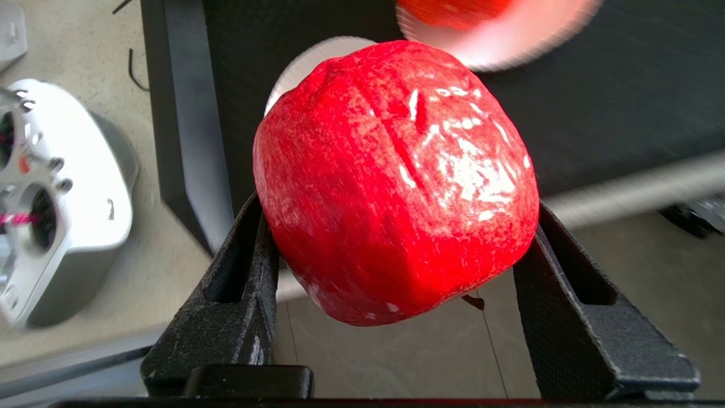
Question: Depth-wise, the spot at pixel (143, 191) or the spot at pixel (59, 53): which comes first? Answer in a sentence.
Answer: Between the spot at pixel (59, 53) and the spot at pixel (143, 191), the nearer to the camera turns out to be the spot at pixel (143, 191).

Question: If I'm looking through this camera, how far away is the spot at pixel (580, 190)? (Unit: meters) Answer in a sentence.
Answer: The spot at pixel (580, 190) appears at a camera distance of 0.186 m.

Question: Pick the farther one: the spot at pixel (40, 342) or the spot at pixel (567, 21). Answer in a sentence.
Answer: Out of the spot at pixel (40, 342) and the spot at pixel (567, 21), the one further from the camera is the spot at pixel (40, 342).

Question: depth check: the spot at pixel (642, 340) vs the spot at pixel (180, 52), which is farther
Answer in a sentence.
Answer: Ranking the spot at pixel (642, 340) and the spot at pixel (180, 52) by depth, the farther comes out as the spot at pixel (180, 52).

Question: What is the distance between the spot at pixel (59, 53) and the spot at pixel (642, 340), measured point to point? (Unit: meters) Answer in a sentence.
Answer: A straight line from the spot at pixel (59, 53) to the spot at pixel (642, 340) would be 0.537 m long.

